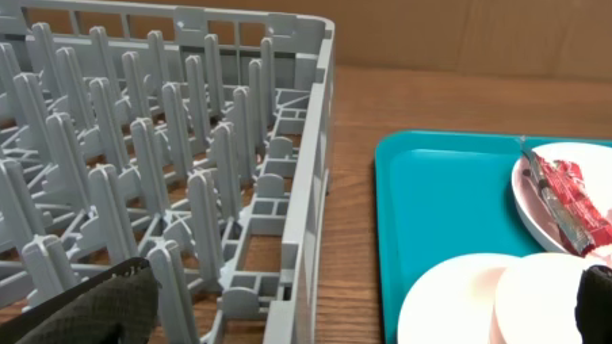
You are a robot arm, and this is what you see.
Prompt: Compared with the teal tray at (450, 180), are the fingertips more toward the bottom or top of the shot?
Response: The fingertips are nearer the bottom of the shot than the teal tray at (450, 180).

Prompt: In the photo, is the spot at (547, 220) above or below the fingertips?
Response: In the photo, the spot at (547, 220) is above the fingertips.

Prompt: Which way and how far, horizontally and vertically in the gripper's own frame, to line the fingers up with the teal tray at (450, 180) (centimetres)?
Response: The in-plane displacement from the gripper axis to the teal tray at (450, 180) amounts to 7.4 centimetres right and 14.9 centimetres down.

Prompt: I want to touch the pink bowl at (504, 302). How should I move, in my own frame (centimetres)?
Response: Should be 5.8 centimetres right, 7.7 centimetres down and 6.4 centimetres forward.

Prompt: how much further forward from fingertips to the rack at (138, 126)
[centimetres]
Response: Looks like 18.5 centimetres.

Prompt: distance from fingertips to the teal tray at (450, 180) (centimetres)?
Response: 31.8 centimetres away.

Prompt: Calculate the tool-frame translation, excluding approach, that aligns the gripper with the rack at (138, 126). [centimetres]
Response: In the gripper's own frame, pointing the fingers straight at the rack at (138, 126) calls for a shift of 15.0 centimetres left and 5.3 centimetres down.

